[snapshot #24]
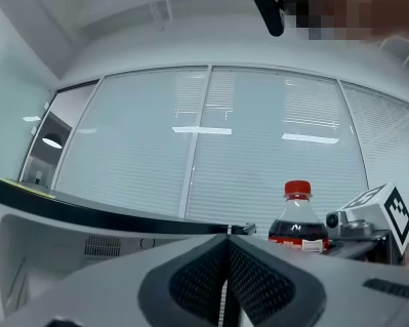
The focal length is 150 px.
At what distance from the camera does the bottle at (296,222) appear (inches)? 5.0 inches
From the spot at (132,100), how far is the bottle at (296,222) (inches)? 53.4 inches
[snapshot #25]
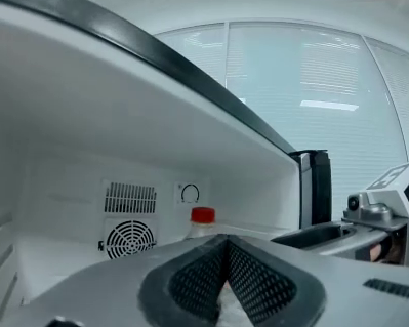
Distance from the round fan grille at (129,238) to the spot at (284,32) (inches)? 54.2 inches
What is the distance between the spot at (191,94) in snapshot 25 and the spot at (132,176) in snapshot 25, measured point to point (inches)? 8.2 inches
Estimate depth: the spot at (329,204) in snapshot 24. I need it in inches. 26.0 inches
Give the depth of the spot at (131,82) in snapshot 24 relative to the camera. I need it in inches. 49.8 inches
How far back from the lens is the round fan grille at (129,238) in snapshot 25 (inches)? 9.4 inches
